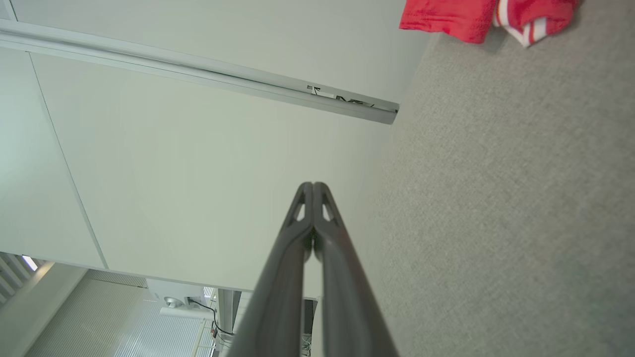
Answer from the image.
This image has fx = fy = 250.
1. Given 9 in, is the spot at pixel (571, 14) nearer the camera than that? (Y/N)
Y
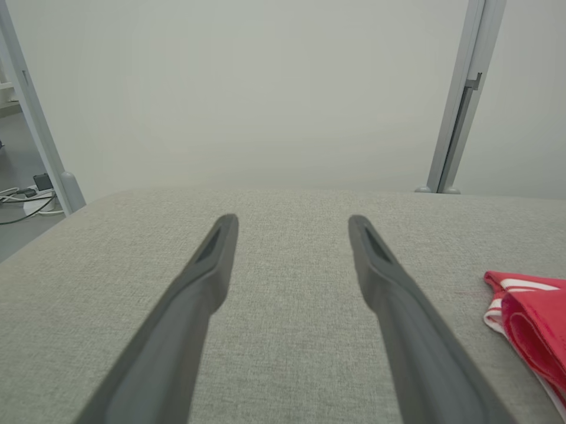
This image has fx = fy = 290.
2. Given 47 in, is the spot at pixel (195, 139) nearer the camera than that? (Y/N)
Y
